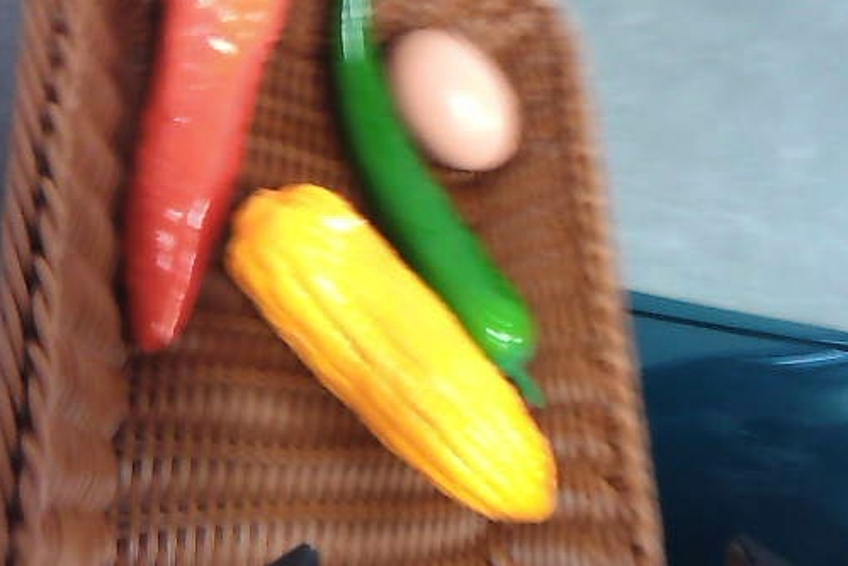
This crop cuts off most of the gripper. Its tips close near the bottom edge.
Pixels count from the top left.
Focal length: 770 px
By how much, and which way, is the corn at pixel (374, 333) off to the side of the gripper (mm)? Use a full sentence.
Measured left/right from the fingertips, the corn at pixel (374, 333) sits 49mm left.
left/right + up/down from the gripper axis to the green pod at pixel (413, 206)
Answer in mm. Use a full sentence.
Aligning the claw with the green pod at pixel (413, 206) in the end effector's frame takes 44mm left and 29mm up.
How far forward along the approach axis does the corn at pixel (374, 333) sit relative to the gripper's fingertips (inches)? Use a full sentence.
The along-axis distance from the fingertips to the corn at pixel (374, 333) works out to 5.1in.
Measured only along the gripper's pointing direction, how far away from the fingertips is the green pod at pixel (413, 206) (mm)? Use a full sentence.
The along-axis distance from the fingertips to the green pod at pixel (413, 206) works out to 192mm.
